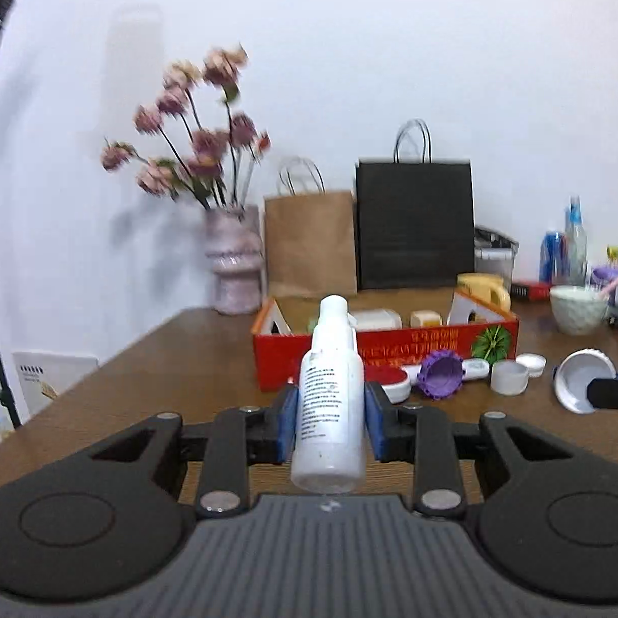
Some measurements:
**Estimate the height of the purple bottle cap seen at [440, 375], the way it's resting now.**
5.3 centimeters

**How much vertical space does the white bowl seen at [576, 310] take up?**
6.6 centimeters

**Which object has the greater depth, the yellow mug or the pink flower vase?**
the pink flower vase

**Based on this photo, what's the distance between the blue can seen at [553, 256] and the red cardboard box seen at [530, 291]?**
13.7 centimeters

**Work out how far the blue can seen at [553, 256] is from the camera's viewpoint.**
85.5 centimeters

